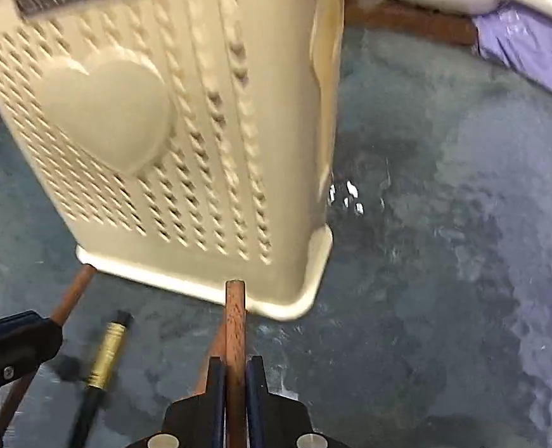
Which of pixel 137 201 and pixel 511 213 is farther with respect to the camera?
pixel 511 213

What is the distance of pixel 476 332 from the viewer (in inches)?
6.21

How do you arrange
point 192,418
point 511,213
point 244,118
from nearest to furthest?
point 192,418 < point 244,118 < point 511,213

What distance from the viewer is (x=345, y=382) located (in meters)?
0.15

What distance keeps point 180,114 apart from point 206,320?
9.7 cm

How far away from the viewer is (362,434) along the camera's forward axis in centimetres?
12.9

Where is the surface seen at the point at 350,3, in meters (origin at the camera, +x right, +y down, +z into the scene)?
(0.143, -0.403, 0.623)

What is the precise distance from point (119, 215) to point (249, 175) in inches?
2.73

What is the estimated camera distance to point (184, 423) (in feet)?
0.26

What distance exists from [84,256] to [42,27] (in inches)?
5.21

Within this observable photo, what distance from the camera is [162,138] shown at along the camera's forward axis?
11.5cm

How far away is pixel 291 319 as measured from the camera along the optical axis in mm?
167

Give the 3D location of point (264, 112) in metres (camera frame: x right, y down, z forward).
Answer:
(-0.003, -0.029, 0.100)

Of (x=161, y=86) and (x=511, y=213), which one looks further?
(x=511, y=213)

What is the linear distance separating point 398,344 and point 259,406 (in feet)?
0.29

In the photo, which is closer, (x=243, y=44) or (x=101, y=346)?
(x=243, y=44)

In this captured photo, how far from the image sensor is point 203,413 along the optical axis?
0.275 ft

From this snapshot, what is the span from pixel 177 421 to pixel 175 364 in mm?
76

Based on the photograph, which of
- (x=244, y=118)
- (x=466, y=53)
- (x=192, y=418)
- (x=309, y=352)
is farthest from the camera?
(x=466, y=53)

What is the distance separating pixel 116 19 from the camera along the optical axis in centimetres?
8.7

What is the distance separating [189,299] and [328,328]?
0.07m

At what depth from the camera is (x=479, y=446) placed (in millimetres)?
120

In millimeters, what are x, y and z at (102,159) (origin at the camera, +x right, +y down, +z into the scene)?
(-62, -25, 130)
